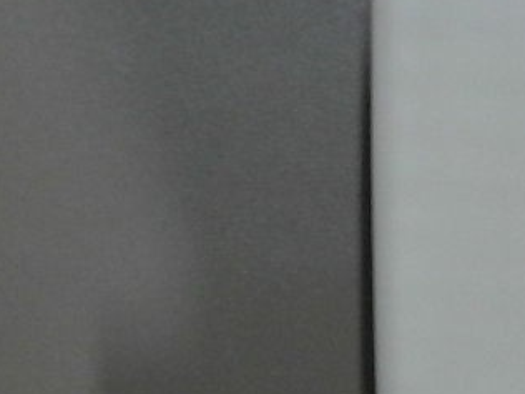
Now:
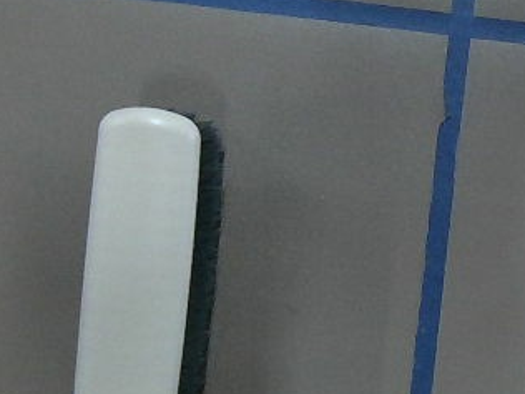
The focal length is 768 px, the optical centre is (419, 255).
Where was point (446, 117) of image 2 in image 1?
out of view
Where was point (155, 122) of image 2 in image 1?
out of view
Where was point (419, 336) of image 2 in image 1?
out of view
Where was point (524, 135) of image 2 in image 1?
out of view
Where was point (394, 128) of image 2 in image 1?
out of view
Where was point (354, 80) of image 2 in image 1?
out of view
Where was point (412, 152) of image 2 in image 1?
out of view
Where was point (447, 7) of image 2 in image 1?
out of view
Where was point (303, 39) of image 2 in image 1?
out of view
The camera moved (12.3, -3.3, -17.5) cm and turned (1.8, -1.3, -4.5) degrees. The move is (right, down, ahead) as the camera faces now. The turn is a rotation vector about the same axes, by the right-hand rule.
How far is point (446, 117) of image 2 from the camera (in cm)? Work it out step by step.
In image 1: out of view, so can't triangulate
Estimated depth ≈ 35.1 cm
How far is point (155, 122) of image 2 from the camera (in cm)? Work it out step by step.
In image 1: out of view, so can't triangulate
Estimated depth ≈ 31.5 cm
